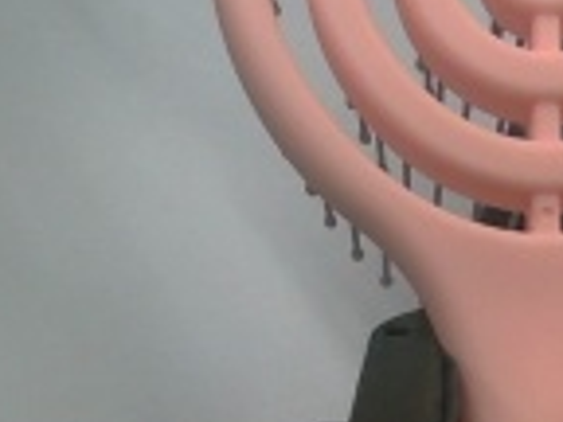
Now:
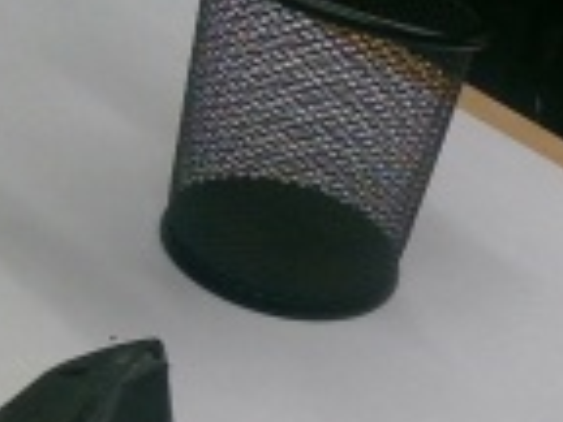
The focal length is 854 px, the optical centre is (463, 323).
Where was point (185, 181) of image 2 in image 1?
hidden
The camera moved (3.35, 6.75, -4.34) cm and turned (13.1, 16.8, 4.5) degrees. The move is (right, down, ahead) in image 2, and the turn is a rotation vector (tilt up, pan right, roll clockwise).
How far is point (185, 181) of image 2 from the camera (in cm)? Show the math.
In image 1: hidden, so can't triangulate
Depth by eye ~ 26.3 cm
